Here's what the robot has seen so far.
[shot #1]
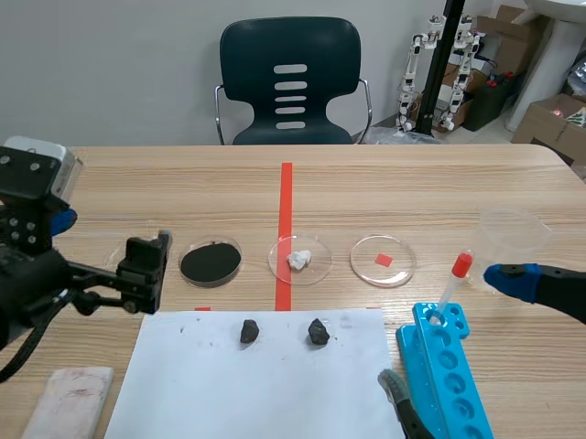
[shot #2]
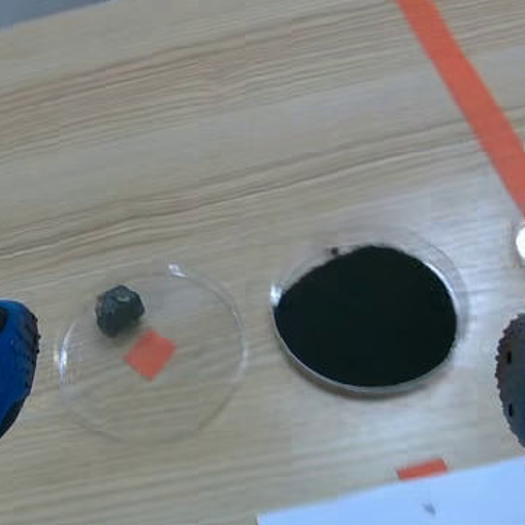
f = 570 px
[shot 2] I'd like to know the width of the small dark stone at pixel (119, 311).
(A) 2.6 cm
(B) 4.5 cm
A
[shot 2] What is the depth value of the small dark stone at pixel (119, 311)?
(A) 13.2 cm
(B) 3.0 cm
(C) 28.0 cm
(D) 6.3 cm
C
